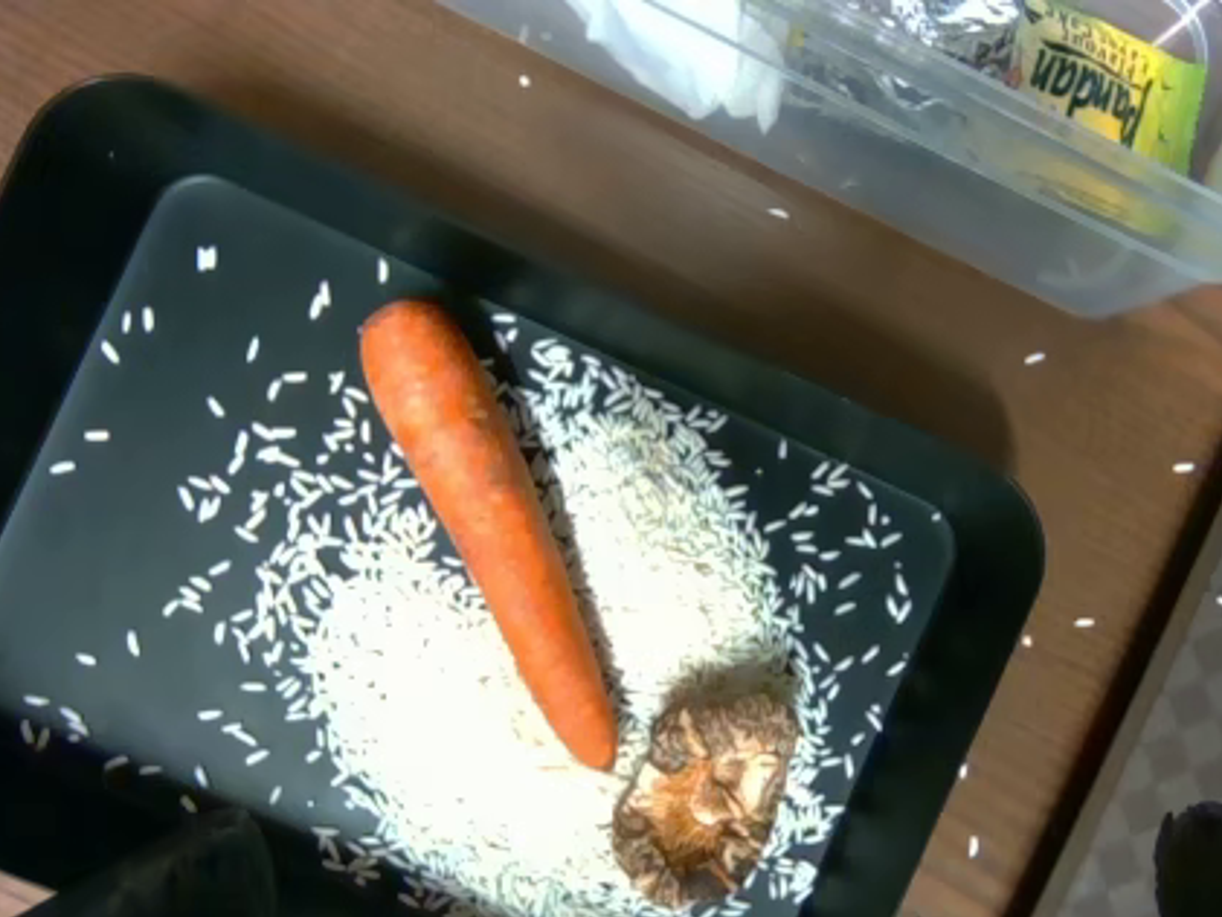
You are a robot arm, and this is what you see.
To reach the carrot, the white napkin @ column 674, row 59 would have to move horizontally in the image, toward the left.
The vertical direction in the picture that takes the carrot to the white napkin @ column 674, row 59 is up.
